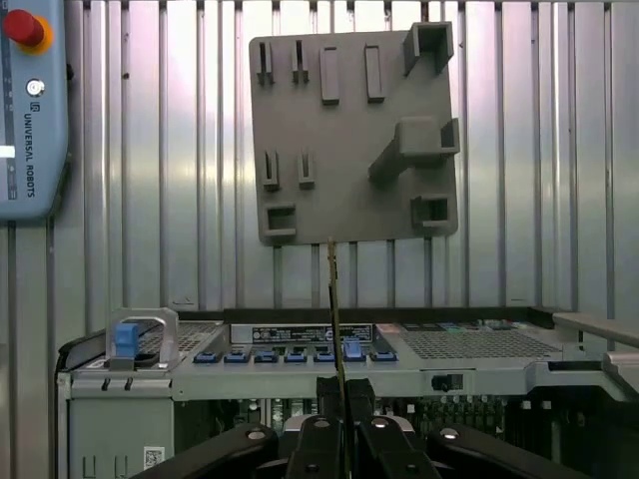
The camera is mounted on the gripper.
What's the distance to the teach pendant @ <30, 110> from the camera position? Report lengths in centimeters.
37.1 centimeters
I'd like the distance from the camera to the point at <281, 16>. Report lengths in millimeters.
418 millimeters
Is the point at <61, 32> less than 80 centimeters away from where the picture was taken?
yes
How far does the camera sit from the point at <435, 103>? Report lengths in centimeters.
41.1 centimeters
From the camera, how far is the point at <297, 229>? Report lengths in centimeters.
40.7 centimeters
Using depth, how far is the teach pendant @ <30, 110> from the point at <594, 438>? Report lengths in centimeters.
59.6 centimeters
